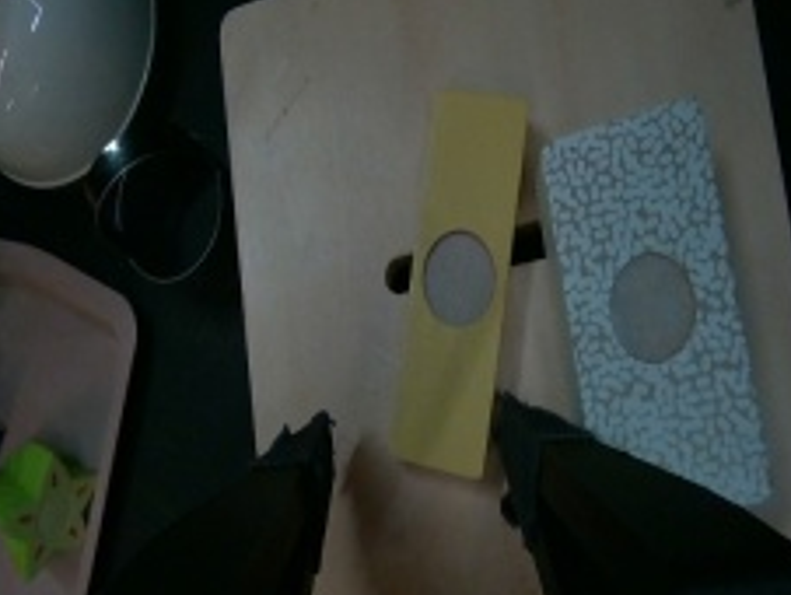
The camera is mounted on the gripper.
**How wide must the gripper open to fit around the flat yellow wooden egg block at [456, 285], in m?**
0.024 meters

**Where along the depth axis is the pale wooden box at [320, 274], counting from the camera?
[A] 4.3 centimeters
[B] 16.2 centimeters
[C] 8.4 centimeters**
B

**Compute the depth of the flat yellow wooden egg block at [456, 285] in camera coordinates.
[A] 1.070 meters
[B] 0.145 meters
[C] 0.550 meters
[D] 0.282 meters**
B

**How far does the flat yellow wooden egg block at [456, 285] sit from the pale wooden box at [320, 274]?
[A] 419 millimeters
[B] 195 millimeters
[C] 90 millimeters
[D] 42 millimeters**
D

